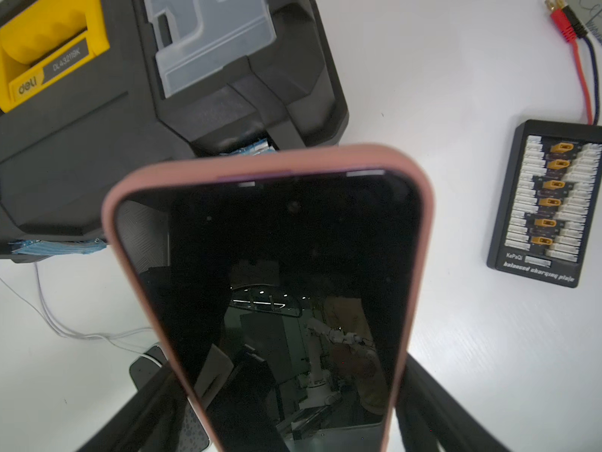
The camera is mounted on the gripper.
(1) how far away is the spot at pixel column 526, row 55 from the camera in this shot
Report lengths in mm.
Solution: 281 mm
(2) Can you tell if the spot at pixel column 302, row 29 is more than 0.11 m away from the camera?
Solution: Yes
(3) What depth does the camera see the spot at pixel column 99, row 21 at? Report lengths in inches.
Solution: 7.0 in
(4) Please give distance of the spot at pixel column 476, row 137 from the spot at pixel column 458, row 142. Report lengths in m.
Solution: 0.018 m
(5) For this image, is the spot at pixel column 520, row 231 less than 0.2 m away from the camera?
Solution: No
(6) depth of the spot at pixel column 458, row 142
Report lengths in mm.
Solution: 292 mm
